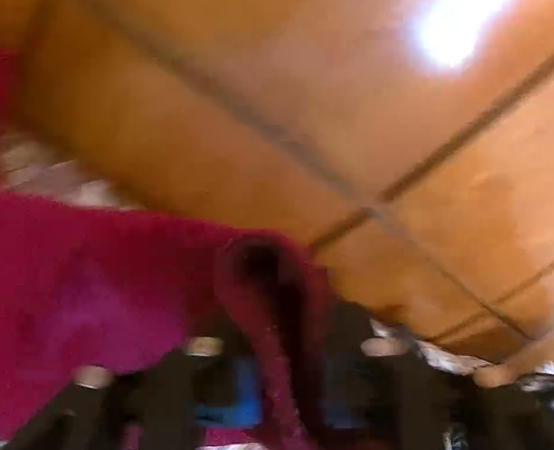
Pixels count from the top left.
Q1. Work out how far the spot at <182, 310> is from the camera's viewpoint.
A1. Around 15.6 centimeters.

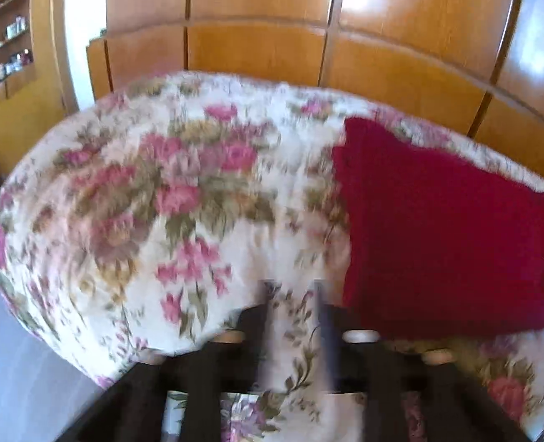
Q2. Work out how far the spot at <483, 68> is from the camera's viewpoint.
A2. Around 35.0 centimeters.

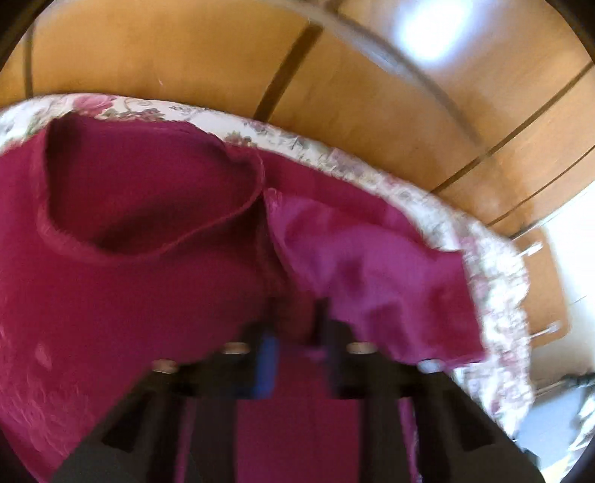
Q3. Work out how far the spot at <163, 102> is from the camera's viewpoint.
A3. Around 19.2 centimeters.

